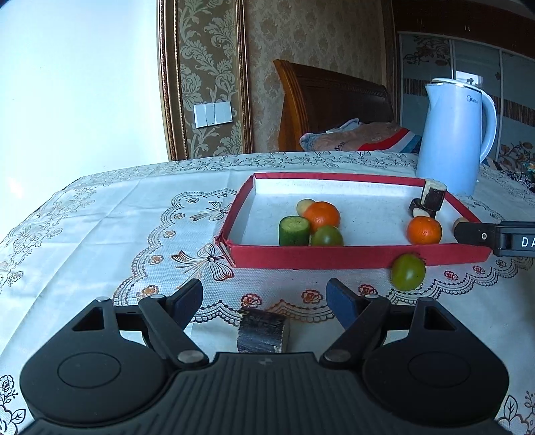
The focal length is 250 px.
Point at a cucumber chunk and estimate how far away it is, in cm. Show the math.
Location: (294, 231)
Opposite edges: (278, 230), (309, 230)
Size in pixels = 309 − 278 = 31 px
Physical size ≈ 3.2 cm
Depth = focal length × physical size ÷ size in pixels = 250 × 3.2 ÷ 31 = 25.8 cm
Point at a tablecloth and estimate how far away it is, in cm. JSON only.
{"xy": [100, 228], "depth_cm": 32.7}
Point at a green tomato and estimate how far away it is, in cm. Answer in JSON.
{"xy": [408, 271], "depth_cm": 19.6}
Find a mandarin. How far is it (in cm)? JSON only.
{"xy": [322, 218], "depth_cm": 27.1}
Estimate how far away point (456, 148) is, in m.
0.369
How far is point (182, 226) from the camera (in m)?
0.325
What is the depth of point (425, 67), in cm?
246.3
